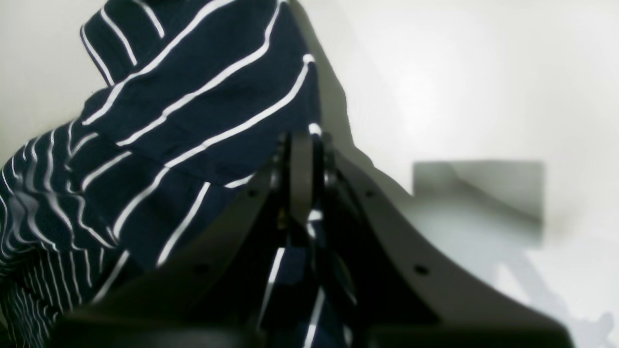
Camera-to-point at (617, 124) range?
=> 4.0 inches
